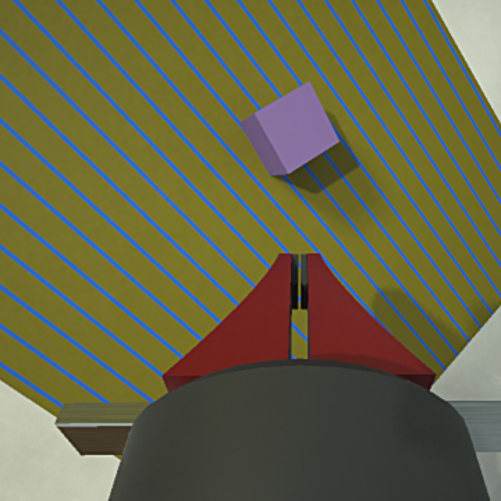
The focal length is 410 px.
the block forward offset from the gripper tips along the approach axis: 112 millimeters
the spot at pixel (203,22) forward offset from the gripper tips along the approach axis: 166 millimeters
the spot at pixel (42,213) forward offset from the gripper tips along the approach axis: 78 millimeters
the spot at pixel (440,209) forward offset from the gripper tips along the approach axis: 158 millimeters
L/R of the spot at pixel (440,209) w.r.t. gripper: right
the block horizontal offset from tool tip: left: 5 millimeters
